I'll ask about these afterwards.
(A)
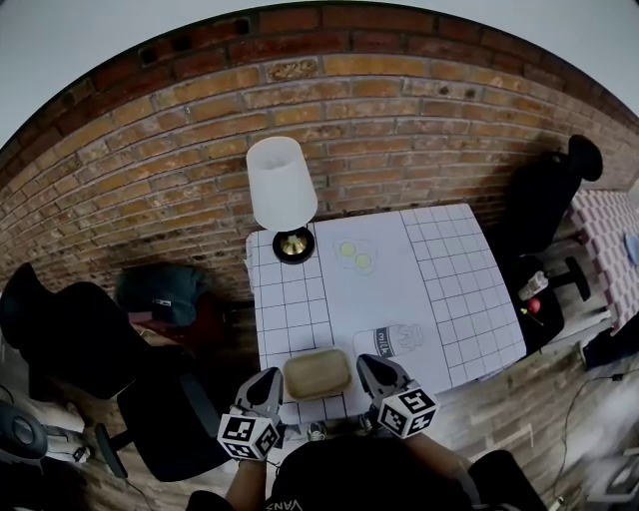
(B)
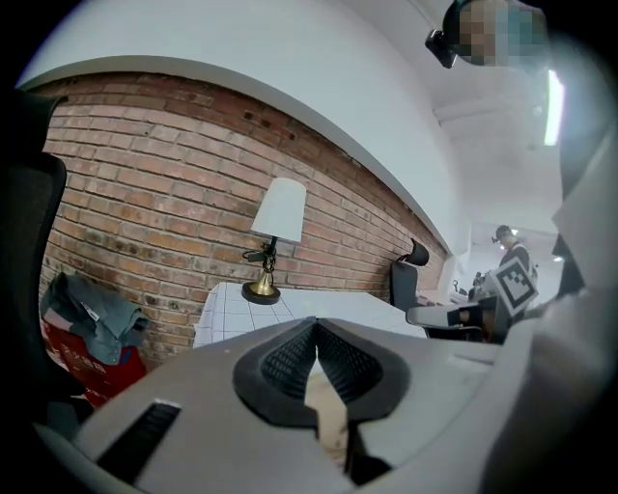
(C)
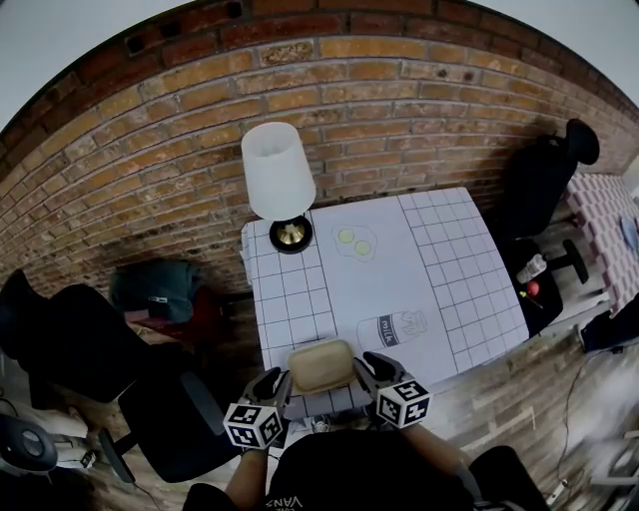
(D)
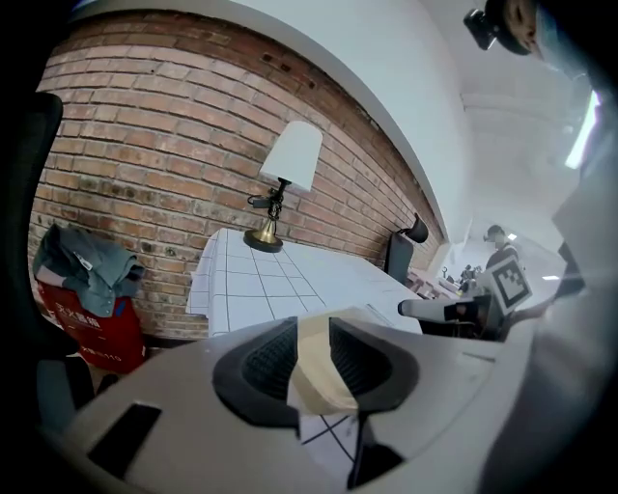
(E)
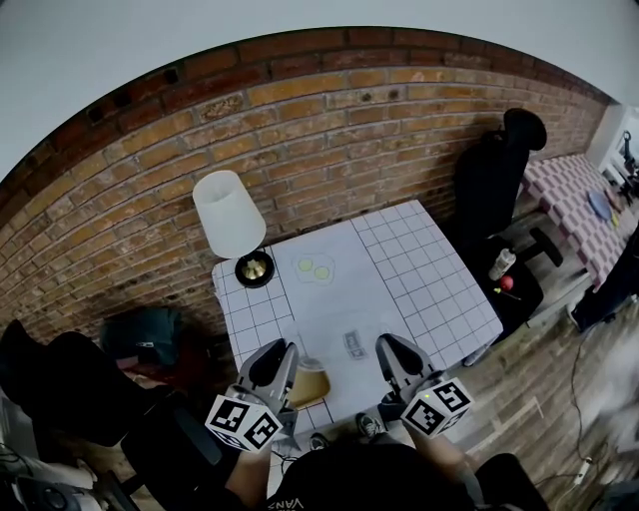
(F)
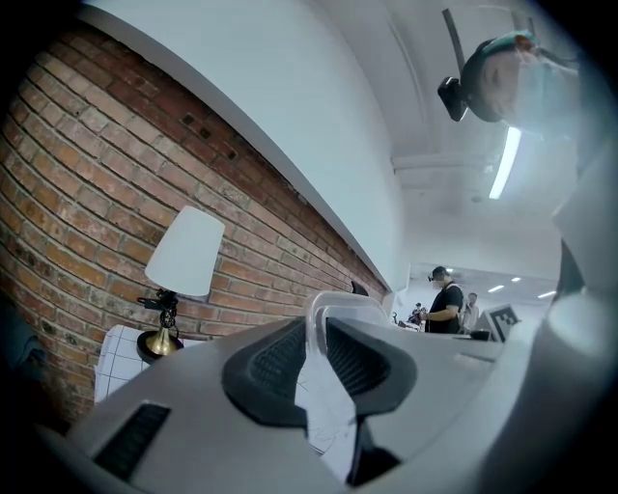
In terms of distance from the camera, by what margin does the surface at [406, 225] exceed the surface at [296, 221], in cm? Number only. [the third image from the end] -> 50.3
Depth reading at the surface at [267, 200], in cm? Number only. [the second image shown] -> 39.8
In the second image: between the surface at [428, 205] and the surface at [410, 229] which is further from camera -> surface at [410, 229]
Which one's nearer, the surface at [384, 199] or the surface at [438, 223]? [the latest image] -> surface at [384, 199]
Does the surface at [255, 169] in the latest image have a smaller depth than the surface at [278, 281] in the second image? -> Yep.
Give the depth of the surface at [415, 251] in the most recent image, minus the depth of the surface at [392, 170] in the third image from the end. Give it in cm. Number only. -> 176.8
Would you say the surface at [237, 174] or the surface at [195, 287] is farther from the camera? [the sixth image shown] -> surface at [237, 174]
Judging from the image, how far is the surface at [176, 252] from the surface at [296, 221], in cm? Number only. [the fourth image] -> 48.8
